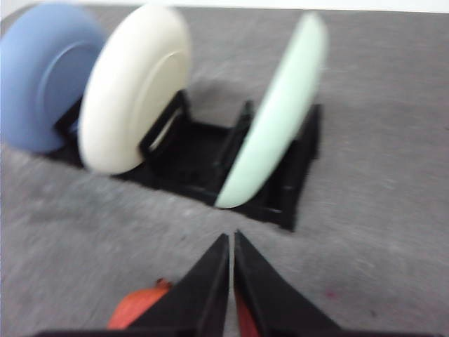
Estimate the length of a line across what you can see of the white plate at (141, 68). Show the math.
Actual span ≈ 18.0 cm
Opposite edges: (86, 166), (176, 13)
Span in pixels = √((176 − 86)² + (166 − 13)²) = 178 px
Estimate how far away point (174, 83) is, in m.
0.371
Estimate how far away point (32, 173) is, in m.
0.450
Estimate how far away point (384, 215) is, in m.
0.335
